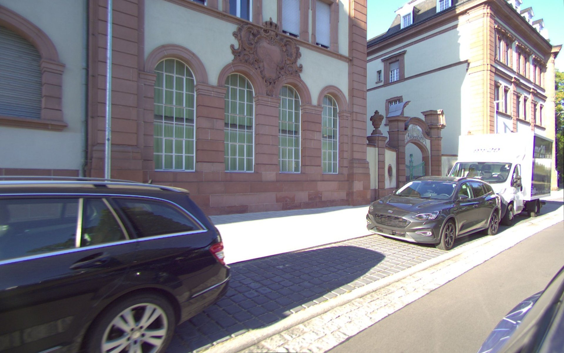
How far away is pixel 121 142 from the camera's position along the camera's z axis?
26.8 feet

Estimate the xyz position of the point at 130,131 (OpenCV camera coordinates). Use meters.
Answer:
(-4.18, -1.13, 8.28)

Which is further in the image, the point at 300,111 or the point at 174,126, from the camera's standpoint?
the point at 300,111

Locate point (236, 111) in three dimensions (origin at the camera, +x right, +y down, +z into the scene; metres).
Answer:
(-1.61, -2.26, 11.12)

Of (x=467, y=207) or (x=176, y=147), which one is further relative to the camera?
(x=176, y=147)

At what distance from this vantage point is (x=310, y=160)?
40.5 feet

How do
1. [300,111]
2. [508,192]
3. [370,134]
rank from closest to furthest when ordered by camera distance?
[508,192] → [300,111] → [370,134]

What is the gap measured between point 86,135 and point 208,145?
3.40m

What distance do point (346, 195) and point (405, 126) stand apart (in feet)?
26.1

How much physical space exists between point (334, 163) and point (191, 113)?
7.14 m

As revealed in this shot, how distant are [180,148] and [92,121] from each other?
2.74m

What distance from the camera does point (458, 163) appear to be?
36.0ft

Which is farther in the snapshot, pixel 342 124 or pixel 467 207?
pixel 342 124

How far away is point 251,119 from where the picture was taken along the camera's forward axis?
11.5 meters

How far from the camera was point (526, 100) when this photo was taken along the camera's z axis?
1108 inches

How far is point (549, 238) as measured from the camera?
7146 millimetres

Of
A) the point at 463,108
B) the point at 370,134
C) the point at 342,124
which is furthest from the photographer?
the point at 463,108

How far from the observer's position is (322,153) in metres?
13.3

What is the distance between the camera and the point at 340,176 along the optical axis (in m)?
13.3

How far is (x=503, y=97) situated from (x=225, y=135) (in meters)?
25.7

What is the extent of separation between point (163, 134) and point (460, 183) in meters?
8.56

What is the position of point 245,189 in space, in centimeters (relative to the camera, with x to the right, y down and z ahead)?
(-117, 57, 1047)

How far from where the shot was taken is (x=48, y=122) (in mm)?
7377
